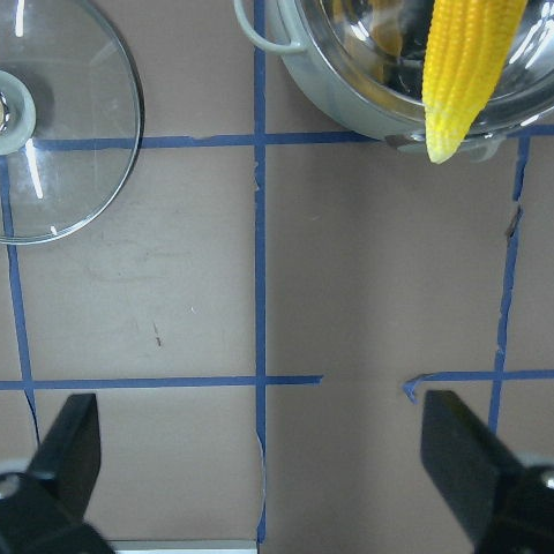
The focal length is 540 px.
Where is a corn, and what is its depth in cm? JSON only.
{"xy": [471, 31], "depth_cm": 25.1}
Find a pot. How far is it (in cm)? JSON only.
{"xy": [343, 77], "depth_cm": 34.9}
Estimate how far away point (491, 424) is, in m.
0.560
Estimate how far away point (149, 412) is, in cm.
56.3
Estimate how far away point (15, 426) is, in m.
0.569
